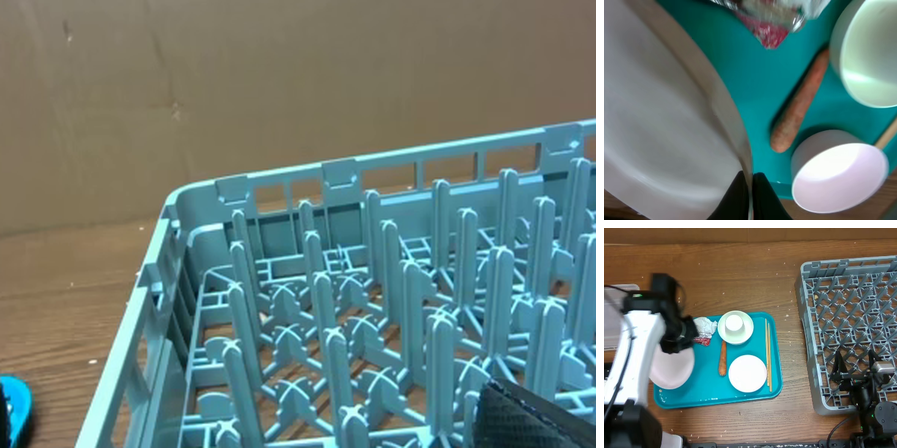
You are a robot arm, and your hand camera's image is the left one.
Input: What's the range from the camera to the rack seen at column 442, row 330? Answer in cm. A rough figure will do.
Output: About 25 cm
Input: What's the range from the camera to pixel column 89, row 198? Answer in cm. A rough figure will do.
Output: About 62 cm
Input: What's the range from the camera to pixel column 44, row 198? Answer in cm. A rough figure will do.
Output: About 62 cm
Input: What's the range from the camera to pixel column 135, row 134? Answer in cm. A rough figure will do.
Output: About 59 cm
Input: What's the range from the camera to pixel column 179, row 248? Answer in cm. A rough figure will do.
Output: About 39 cm
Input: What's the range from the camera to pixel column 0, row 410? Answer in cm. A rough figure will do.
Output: About 9 cm
